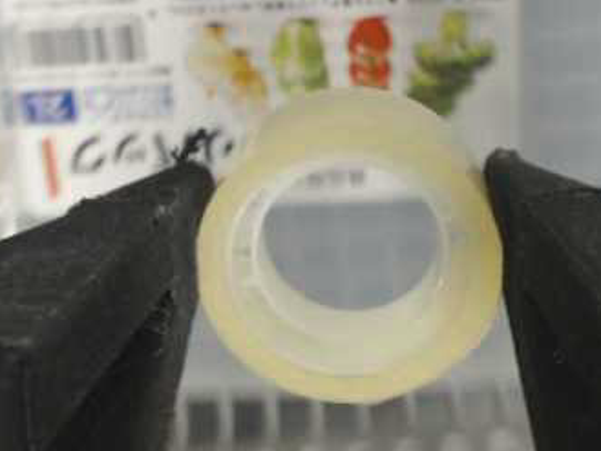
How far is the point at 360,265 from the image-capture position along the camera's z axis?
28.2 centimetres

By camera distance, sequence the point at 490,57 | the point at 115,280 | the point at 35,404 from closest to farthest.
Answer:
1. the point at 35,404
2. the point at 115,280
3. the point at 490,57

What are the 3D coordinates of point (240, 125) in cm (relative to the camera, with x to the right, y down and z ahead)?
(-1.4, -2.3, 26.9)

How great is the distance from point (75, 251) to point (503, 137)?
0.532 ft

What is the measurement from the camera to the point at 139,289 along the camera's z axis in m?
0.13

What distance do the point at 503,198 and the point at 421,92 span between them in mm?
119

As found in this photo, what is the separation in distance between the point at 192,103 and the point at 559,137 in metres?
0.09

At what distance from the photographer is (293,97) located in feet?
0.87

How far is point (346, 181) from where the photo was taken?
0.899ft

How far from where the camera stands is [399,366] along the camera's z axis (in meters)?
0.15

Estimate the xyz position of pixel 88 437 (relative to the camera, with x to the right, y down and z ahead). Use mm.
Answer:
(-23, 23, 130)

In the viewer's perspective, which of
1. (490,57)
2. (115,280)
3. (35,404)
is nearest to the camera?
(35,404)

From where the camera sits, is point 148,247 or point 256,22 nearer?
point 148,247

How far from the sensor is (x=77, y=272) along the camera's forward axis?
0.376ft

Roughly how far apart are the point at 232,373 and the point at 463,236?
15.9cm

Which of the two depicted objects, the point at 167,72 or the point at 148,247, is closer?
the point at 148,247

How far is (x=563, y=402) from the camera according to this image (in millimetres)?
129

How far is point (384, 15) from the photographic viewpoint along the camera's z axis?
0.26 meters

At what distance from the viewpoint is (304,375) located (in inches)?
5.93

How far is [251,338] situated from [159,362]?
1.4 cm

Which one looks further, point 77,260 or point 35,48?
point 35,48

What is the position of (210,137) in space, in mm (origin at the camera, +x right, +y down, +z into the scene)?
(-21, -20, 270)

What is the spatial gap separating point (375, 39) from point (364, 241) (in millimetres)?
50
